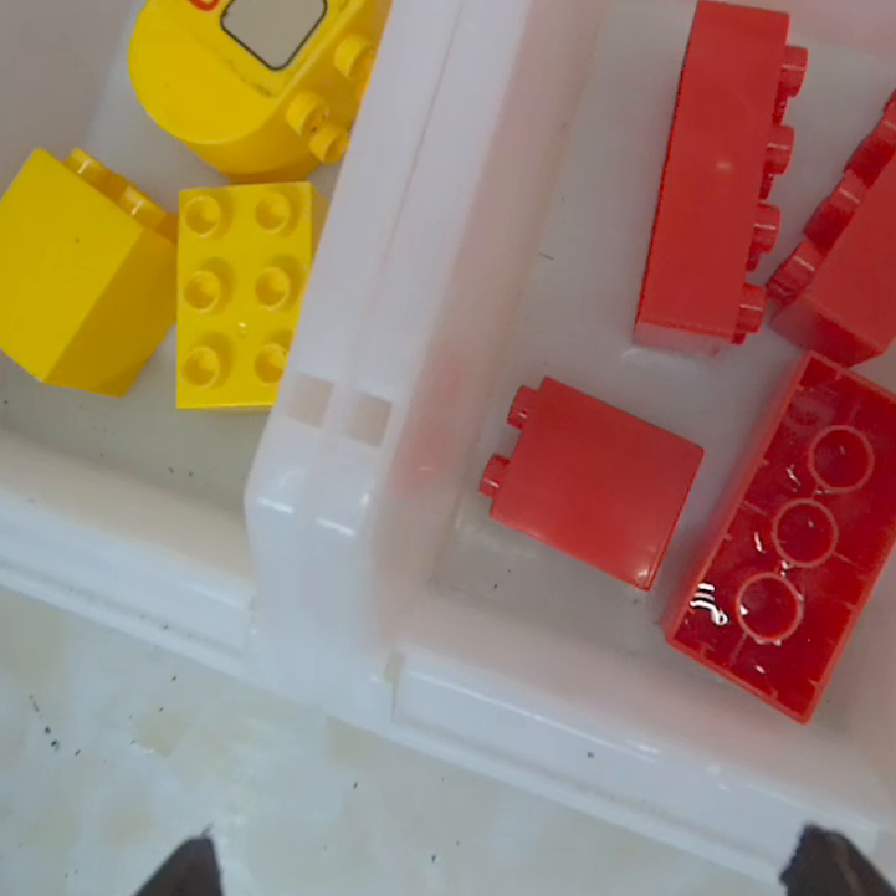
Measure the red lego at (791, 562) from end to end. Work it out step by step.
Real size ~ 6.4 cm
Edge pixels: (732, 680), (880, 387)
Size in the image = sqrt((880 - 732)**2 + (680 - 387)**2) = 328 px
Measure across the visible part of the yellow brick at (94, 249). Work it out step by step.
Real size ~ 4.3 cm
Edge pixels: (19, 362), (136, 188)
Size in the image = sqrt((136 - 19)**2 + (362 - 188)**2) = 210 px
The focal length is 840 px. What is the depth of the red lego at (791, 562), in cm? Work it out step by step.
Depth = focal length * real size / size in the image = 840 * 6.4 / 328 = 16.4 cm
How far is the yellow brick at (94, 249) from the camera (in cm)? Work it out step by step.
Depth = focal length * real size / size in the image = 840 * 4.3 / 210 = 17.2 cm
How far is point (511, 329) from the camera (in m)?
0.201
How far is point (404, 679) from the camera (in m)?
0.154
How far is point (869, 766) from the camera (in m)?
0.160
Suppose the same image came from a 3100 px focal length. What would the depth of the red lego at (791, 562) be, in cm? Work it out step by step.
Depth = focal length * real size / size in the image = 3100 * 6.4 / 328 = 60.5 cm
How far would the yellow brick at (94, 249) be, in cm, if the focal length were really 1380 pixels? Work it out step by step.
Depth = focal length * real size / size in the image = 1380 * 4.3 / 210 = 28.3 cm
